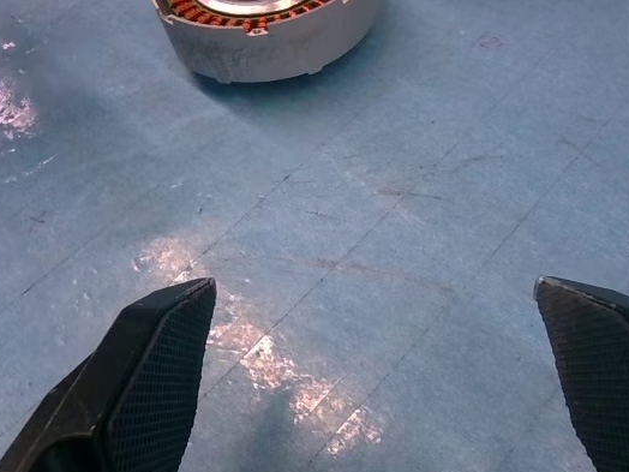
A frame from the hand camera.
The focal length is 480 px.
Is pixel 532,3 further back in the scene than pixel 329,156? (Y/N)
Y
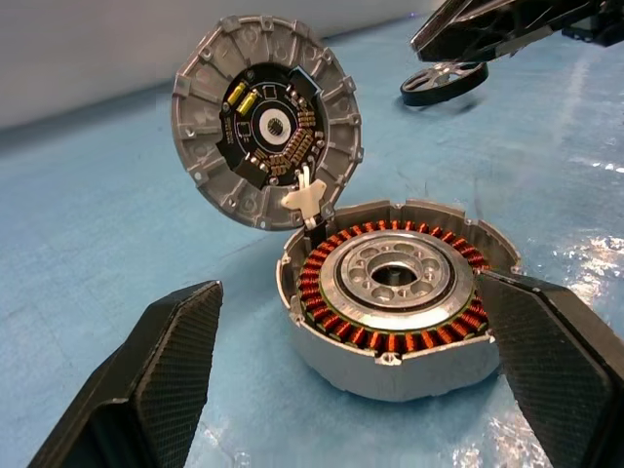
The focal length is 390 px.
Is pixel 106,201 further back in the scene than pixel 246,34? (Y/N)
Y
